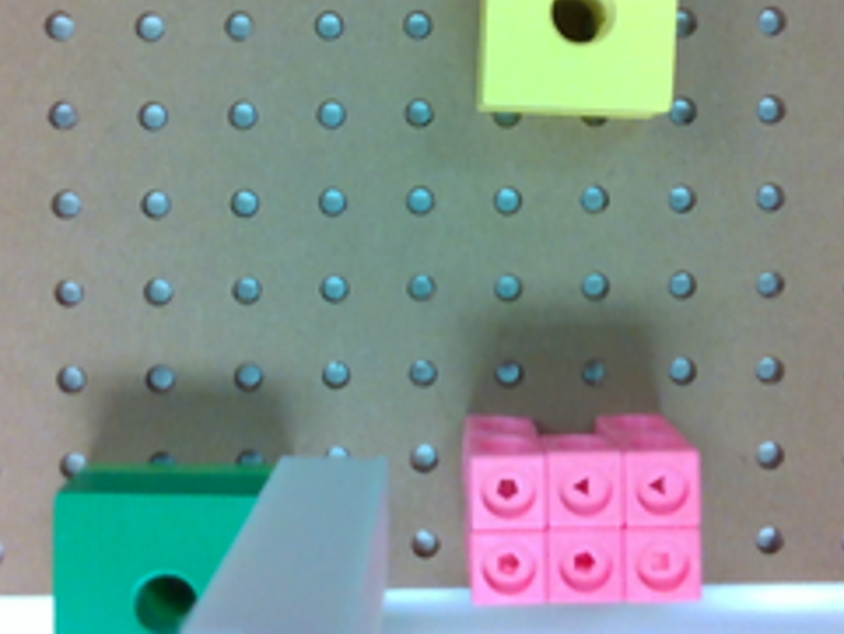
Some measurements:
Operator: If you stood behind the lens, would the green block at <145, 537> be on your right compared to the pink block at <660, 555>? Format: JSON
Robot: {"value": "no"}
Operator: Which word wrongly describes where the pink block at <660, 555> is relative to the green block at <145, 537>, right or left? Format: JSON
Robot: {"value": "left"}
